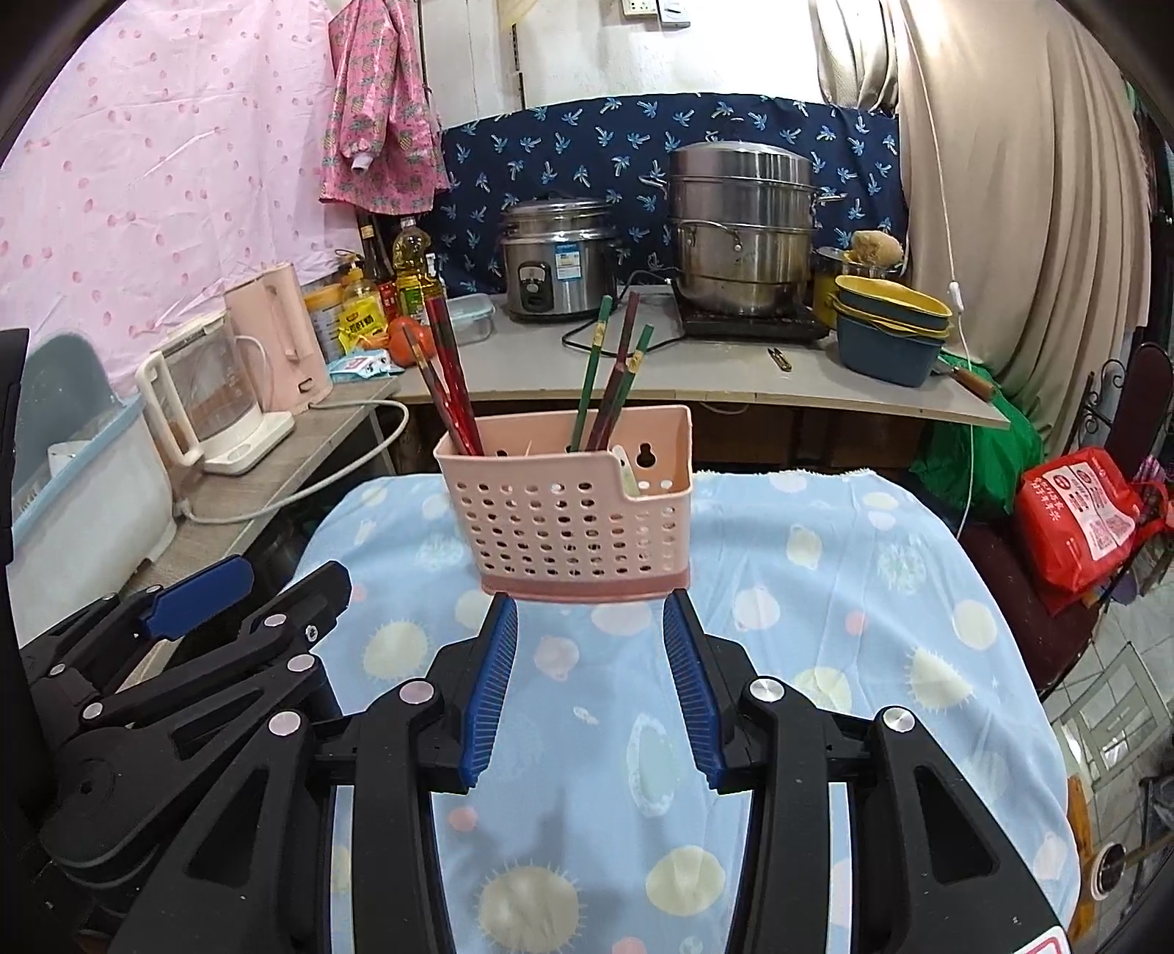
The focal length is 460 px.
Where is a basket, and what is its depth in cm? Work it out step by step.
Location: (572, 522)
Endpoints: (456, 514), (691, 501)
Span in the image = √((691 − 456)² + (514 − 501)²) = 235 px
True span ≈ 18.3 cm
Distance = focal length × true span / span in the image = 460 × 18.3 / 235 = 35.8 cm
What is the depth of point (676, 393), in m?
0.633
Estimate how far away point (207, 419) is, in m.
0.472
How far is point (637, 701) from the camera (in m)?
0.301
